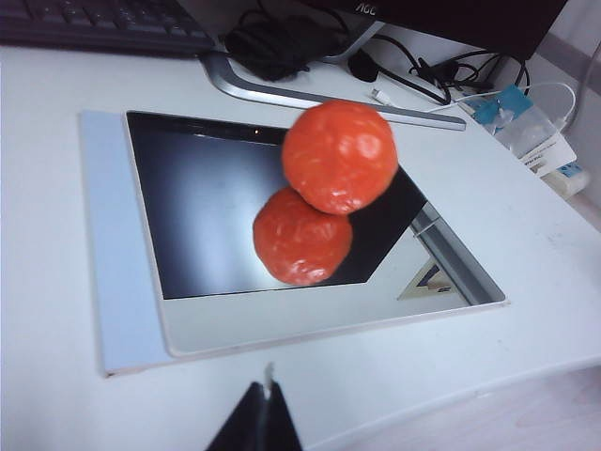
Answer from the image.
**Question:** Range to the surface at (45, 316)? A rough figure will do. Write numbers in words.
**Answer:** one hundred eighty-three millimetres

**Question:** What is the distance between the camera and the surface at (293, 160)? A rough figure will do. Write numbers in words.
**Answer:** two hundred sixty-three millimetres

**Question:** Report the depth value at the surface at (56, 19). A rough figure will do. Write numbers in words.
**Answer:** three hundred thirty-three millimetres

